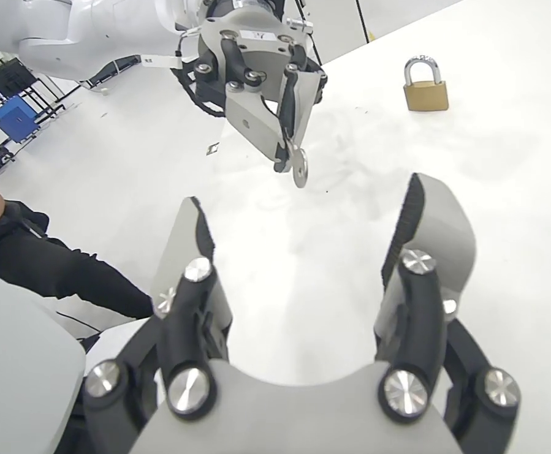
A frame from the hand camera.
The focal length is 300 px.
distance camera pixel (x=437, y=144)
[1] 55.0 cm [2] 27.7 cm
-> 2
How far back from the lens is pixel (x=231, y=96)?
[1] 4.2 cm [2] 33.8 cm [3] 16.8 cm [4] 8.4 cm
-> 3
Which of these two is further from the camera: pixel (x=303, y=244), pixel (x=304, y=313)?
[1] pixel (x=304, y=313) [2] pixel (x=303, y=244)
-> 2
Given 100 cm, is pixel (x=207, y=141) nearer the camera than that?
[1] No [2] Yes
-> 1
Estimate how far from the lens pixel (x=107, y=195) is.
[1] 84.1 cm [2] 535.5 cm [3] 288.9 cm [4] 155.8 cm
-> 3
Based on this photo, what's the distance between pixel (x=22, y=314) and pixel (x=207, y=141)?
[1] 436.7 cm [2] 244.0 cm
-> 2
What is the distance between pixel (x=304, y=313) and pixel (x=437, y=144), measured point to point?
[1] 40.3 cm [2] 20.9 cm
-> 2
